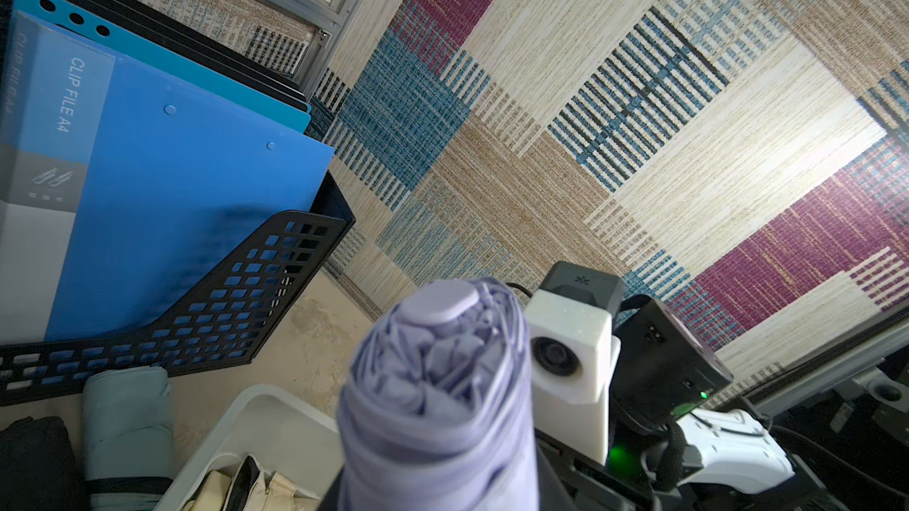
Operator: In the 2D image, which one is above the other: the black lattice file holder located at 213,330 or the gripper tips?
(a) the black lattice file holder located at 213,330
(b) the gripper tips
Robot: a
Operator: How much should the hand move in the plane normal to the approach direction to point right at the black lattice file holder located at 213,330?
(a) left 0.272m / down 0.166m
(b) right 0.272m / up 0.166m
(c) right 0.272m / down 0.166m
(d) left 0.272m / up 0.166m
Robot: a
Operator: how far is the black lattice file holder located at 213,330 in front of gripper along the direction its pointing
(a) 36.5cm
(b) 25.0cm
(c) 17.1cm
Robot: b
